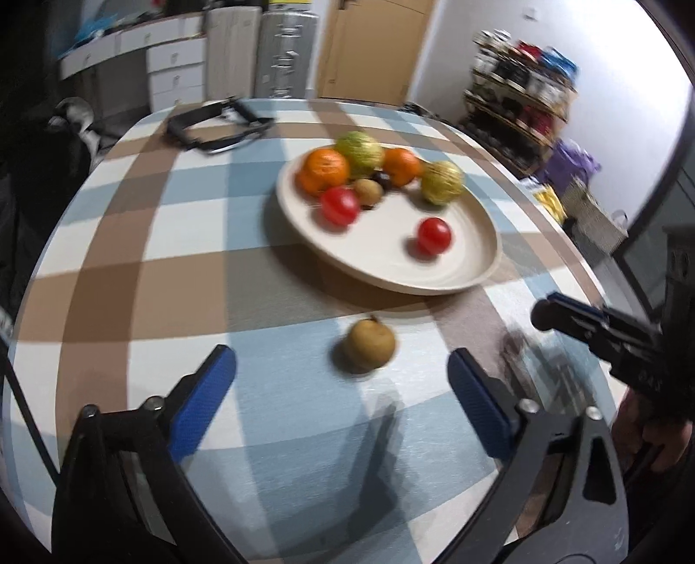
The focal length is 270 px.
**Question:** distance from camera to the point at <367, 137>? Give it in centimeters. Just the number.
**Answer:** 27.0

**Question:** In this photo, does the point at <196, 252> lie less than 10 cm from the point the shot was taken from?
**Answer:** No.

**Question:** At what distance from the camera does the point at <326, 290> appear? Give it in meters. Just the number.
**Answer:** 0.203

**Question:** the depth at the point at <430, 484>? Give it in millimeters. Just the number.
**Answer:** 121

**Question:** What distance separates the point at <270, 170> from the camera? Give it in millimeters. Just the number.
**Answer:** 296

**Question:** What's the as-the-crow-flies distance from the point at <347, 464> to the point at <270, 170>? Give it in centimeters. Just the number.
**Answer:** 30.2

